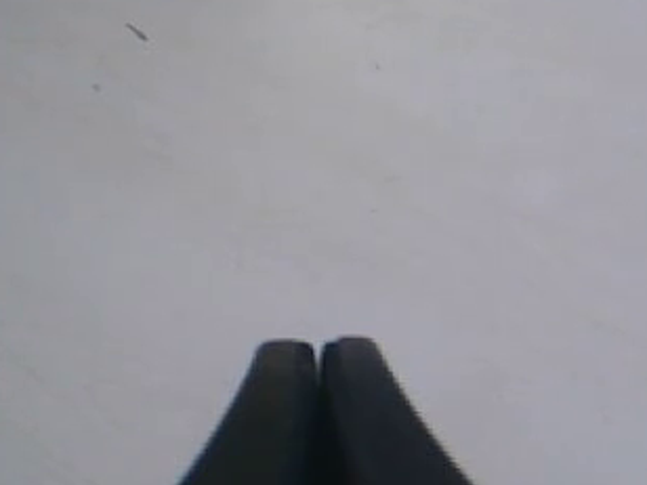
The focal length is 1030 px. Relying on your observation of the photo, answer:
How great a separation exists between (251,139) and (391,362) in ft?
0.38

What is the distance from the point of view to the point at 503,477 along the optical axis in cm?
39.2

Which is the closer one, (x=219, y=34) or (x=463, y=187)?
(x=463, y=187)

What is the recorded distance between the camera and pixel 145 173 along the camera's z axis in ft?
1.49

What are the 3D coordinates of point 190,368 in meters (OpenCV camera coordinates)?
(-0.054, 0.050, 0.426)

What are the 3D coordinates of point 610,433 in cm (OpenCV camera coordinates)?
(10.4, 6.8, 38.9)

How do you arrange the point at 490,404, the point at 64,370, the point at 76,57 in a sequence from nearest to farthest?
1. the point at 490,404
2. the point at 64,370
3. the point at 76,57

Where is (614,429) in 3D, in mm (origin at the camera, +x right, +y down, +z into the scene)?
(105, 67, 389)

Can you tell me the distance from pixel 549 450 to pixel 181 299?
157mm

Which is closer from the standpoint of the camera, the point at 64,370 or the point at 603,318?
the point at 603,318

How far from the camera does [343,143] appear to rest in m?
0.44

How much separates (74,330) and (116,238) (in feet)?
0.14

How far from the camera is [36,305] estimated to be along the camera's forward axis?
0.45 m

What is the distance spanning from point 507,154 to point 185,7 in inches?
6.52

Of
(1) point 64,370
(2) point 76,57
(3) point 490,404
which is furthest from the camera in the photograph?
(2) point 76,57

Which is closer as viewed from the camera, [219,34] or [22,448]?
[22,448]

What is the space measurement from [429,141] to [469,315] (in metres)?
0.07

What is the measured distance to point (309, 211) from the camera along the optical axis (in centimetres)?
43.5

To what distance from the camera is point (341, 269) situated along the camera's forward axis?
42.5cm

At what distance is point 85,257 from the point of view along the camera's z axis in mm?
449

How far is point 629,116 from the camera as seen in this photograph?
1.379ft

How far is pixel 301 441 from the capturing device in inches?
3.71

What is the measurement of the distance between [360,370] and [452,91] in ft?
1.13
